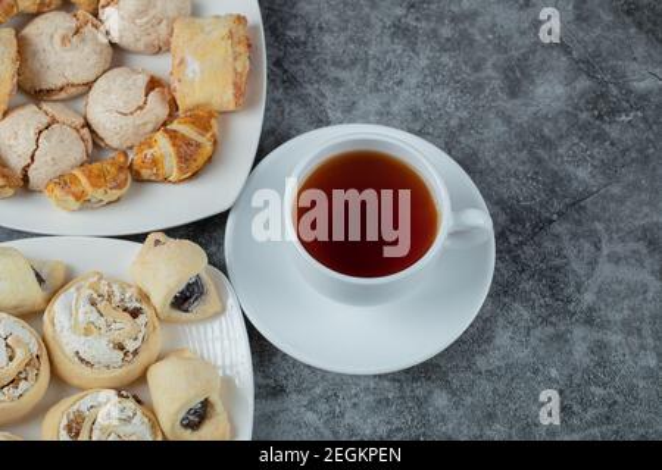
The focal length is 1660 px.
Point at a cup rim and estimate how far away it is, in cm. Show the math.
Pixel: (427, 178)
Edge pixels: (286, 199), (450, 212)
Size in pixels = sqrt((450 - 286)^2 + (212 - 199)^2) = 165 px
Physical size ≈ 9.1 cm
Distance from the camera = focal length * physical size / size in pixels = 1660 * 9.1 / 165 = 91.6 cm
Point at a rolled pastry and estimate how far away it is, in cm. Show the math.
Pixel: (100, 419)
Edge pixels: (44, 417), (155, 419)
Size in pixels = sqrt((155 - 44)^2 + (419 - 417)^2) = 111 px
Physical size ≈ 6.0 cm
Distance from the camera = focal length * physical size / size in pixels = 1660 * 6.0 / 111 = 89.7 cm
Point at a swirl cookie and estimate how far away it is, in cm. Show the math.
Pixel: (100, 332)
Edge pixels: (49, 306), (155, 359)
Size in pixels = sqrt((155 - 49)^2 + (359 - 306)^2) = 119 px
Physical size ≈ 6.5 cm
Distance from the camera = focal length * physical size / size in pixels = 1660 * 6.5 / 119 = 90.7 cm
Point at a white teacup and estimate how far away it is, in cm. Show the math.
Pixel: (411, 275)
Edge pixels: (287, 238), (487, 213)
Size in pixels = sqrt((487 - 287)^2 + (238 - 213)^2) = 202 px
Physical size ≈ 11.0 cm
Distance from the camera = focal length * physical size / size in pixels = 1660 * 11.0 / 202 = 90.4 cm
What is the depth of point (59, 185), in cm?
92.8
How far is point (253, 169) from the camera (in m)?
0.963
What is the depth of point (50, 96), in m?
0.970
